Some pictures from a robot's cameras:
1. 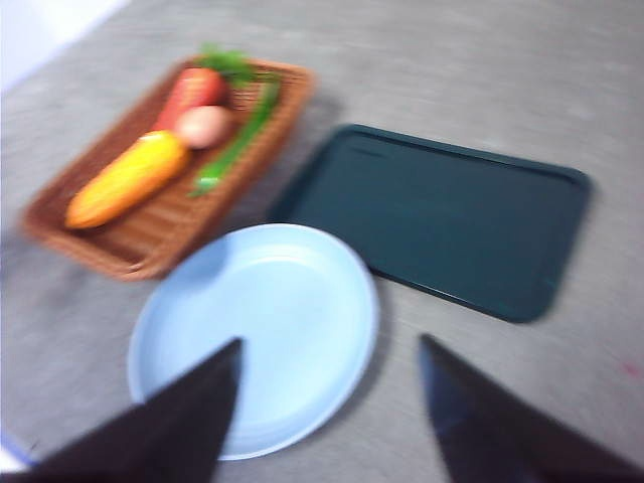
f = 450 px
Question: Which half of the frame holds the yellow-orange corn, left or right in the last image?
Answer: Left.

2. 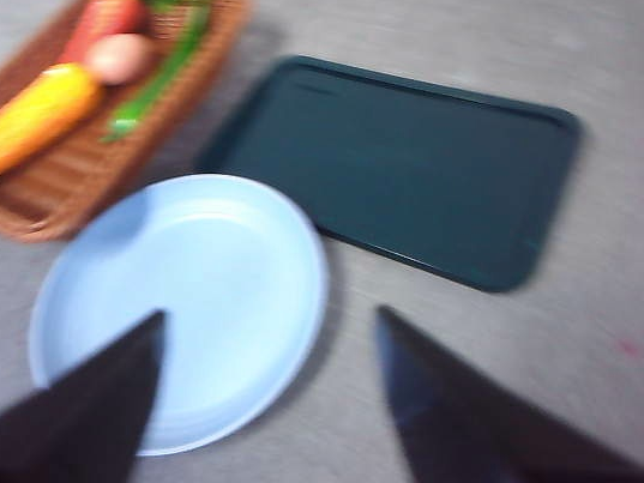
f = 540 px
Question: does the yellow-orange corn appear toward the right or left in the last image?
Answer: Left.

